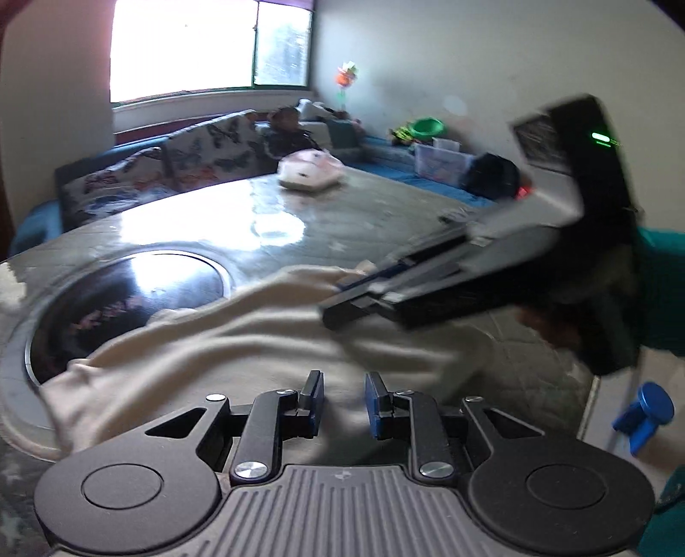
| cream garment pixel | x=257, y=342 |
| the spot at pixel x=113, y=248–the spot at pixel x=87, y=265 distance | 2.0 inches |
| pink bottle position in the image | no pink bottle in view |
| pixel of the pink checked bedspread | not in the image |
